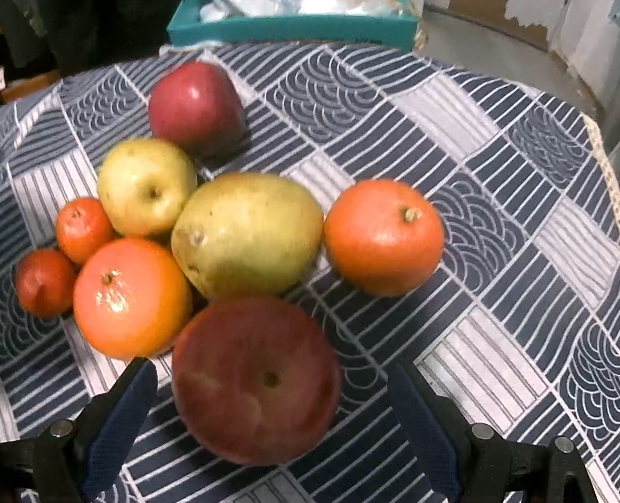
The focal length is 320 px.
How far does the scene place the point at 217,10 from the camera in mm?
414

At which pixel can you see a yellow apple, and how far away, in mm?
(146, 187), 145 mm

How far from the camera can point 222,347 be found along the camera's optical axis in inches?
4.36

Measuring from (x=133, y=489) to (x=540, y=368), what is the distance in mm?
239

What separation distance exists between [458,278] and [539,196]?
112 millimetres

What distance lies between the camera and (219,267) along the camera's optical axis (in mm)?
133

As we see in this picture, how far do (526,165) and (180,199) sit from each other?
0.846 feet

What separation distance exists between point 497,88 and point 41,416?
0.441 m

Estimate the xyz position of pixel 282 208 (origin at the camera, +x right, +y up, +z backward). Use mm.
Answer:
(-12, 19, -144)

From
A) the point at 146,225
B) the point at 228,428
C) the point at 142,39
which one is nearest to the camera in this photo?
the point at 228,428

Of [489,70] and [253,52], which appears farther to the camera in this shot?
[489,70]

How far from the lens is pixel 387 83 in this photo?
234mm

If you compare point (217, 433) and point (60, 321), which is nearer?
point (217, 433)

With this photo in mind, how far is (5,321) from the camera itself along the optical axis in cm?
15.6

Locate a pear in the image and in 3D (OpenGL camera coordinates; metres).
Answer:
(246,234), at (-0.027, 0.007, -0.134)

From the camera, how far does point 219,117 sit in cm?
18.1

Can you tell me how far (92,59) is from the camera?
1.603 feet

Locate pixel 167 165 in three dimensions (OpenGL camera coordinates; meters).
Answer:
(-0.071, 0.045, -0.150)

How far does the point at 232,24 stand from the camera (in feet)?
1.143
